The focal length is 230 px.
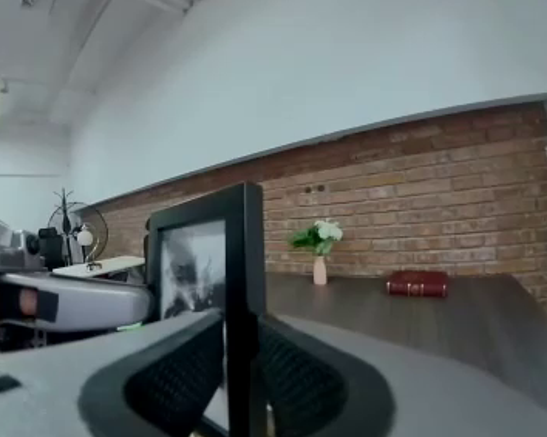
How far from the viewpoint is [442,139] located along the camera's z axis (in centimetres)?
87.3

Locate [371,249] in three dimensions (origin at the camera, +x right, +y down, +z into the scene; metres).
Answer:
(0.473, 0.150, 1.093)

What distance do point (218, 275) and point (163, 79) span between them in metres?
2.139

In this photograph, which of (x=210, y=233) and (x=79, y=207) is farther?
(x=79, y=207)

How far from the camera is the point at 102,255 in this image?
307.0cm

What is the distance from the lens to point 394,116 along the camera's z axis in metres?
0.850

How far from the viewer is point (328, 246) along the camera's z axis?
1.094 metres

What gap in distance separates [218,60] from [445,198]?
4.895ft

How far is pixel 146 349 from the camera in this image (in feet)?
0.226

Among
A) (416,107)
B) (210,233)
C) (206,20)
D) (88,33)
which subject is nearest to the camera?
(210,233)

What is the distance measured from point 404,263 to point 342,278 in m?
0.300

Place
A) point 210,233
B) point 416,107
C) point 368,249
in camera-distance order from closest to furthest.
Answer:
point 210,233 → point 416,107 → point 368,249

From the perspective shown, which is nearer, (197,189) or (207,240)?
(207,240)

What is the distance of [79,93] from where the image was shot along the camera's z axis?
2.563 metres

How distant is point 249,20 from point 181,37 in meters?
0.735

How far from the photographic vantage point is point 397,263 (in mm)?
1031

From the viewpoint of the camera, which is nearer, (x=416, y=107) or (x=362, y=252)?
(x=416, y=107)

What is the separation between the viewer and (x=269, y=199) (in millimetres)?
1378

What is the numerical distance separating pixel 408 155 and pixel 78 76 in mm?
3877

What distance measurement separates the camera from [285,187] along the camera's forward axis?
131.3 cm

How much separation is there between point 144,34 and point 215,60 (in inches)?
54.20

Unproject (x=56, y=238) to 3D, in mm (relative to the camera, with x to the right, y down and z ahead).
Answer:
(-3510, 383, 2866)

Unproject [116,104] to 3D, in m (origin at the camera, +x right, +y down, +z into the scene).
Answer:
(-1.812, -1.337, 2.172)
